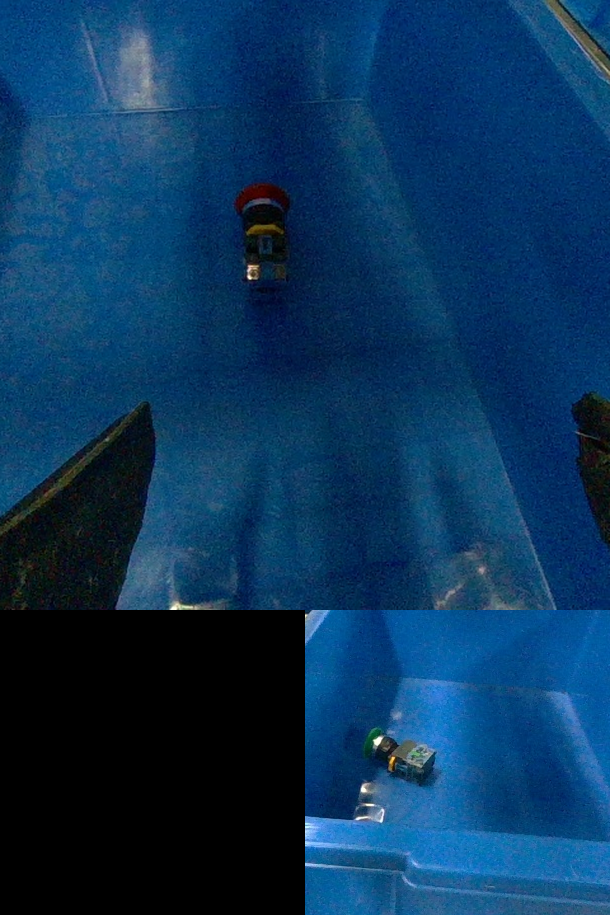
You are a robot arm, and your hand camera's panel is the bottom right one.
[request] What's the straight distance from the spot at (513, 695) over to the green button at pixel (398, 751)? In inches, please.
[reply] 10.0 in.
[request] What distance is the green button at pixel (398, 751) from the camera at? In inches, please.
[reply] 17.2 in.
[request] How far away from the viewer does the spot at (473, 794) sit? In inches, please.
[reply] 17.5 in.
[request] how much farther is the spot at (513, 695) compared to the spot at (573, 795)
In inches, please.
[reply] 6.2 in.
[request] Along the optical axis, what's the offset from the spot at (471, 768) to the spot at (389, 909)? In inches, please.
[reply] -10.9 in.
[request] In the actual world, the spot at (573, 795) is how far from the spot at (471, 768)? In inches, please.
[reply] 4.6 in.
